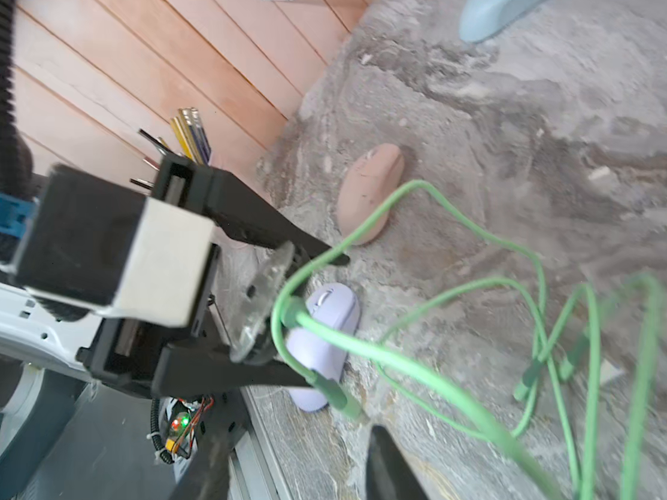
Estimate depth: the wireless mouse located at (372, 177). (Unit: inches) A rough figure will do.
16
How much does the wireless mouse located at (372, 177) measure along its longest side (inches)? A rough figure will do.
4
